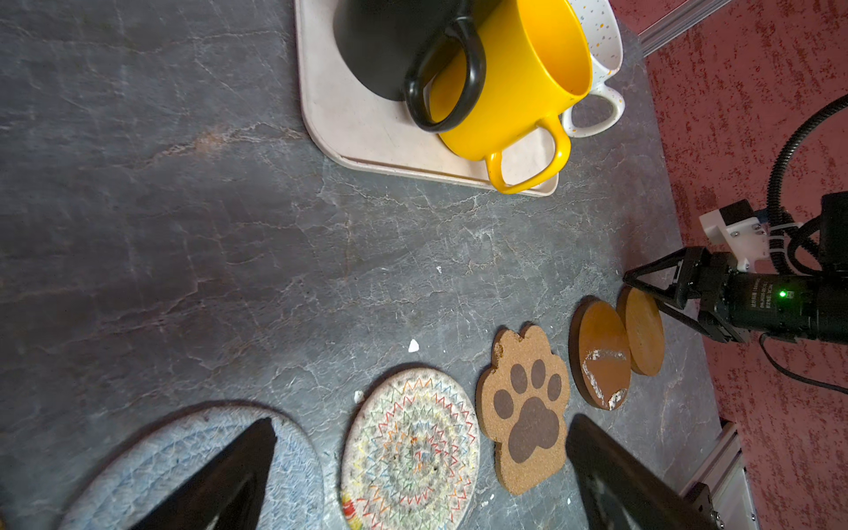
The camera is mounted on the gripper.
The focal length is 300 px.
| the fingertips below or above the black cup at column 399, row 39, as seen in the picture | below |
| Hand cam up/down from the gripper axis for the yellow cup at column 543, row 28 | up |
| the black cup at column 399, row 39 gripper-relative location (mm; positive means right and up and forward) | (-11, 120, 163) |
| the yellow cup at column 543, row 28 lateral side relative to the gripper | right |
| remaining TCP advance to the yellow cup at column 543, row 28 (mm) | 205 |
